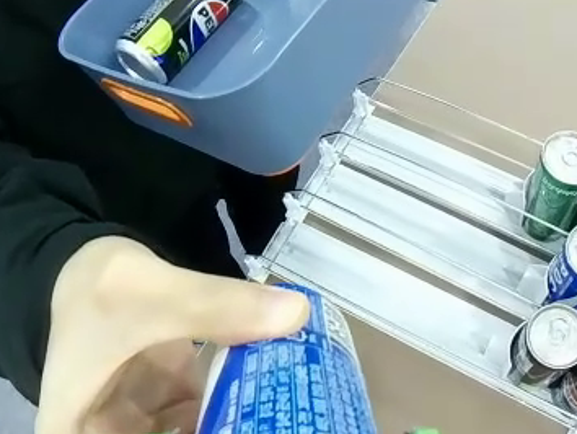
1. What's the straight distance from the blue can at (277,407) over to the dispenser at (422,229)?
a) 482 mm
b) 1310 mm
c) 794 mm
a
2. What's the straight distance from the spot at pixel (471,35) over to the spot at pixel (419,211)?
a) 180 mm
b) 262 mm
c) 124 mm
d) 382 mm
b
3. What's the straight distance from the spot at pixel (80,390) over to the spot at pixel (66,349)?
16 mm
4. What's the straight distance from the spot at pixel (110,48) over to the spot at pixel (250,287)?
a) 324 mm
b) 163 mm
a
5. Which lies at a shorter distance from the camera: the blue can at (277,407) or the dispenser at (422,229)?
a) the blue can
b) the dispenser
a
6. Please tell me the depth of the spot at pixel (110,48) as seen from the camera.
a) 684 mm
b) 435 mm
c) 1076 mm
b
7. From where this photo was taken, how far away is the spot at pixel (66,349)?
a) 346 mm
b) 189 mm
b
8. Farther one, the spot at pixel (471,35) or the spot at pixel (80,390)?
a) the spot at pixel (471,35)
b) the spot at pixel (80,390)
a
